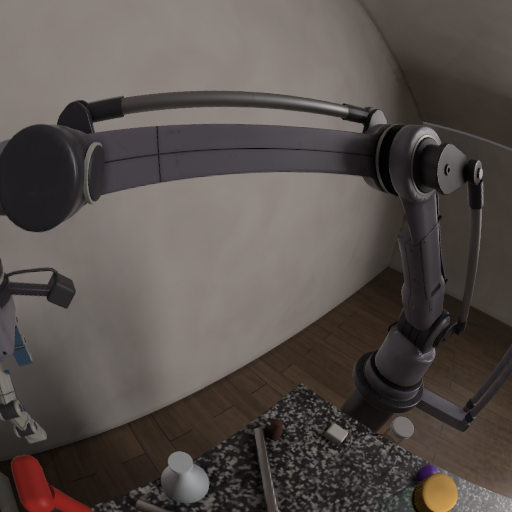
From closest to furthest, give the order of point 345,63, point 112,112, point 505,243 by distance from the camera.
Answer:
1. point 112,112
2. point 345,63
3. point 505,243

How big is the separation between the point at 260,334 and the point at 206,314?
54.8 centimetres

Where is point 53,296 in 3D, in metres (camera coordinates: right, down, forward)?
(-0.179, 0.036, 0.162)

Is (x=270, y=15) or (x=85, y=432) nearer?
(x=270, y=15)

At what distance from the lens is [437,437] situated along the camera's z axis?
0.96 metres

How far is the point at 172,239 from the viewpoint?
0.80m

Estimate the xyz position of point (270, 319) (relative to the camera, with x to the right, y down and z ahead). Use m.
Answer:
(0.092, 0.401, 1.510)

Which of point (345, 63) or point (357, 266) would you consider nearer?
point (345, 63)

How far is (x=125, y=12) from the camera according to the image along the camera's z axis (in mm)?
357

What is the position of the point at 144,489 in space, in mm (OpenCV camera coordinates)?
(-121, 254, 159)

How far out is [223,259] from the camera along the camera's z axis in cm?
101.7

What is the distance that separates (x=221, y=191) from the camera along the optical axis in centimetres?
87.5

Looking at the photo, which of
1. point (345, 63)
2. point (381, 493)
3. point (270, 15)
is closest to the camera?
point (381, 493)

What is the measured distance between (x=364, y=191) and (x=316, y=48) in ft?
4.15

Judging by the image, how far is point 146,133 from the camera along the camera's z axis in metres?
0.13

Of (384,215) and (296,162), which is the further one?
(384,215)

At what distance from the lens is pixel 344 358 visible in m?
1.70

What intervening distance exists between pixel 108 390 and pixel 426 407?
43.52 inches

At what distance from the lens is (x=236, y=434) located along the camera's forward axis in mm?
259

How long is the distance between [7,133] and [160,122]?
1.452 feet

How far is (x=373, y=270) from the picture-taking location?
316.5 cm

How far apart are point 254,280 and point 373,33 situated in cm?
203.6

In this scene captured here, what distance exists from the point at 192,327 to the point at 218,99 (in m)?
1.00
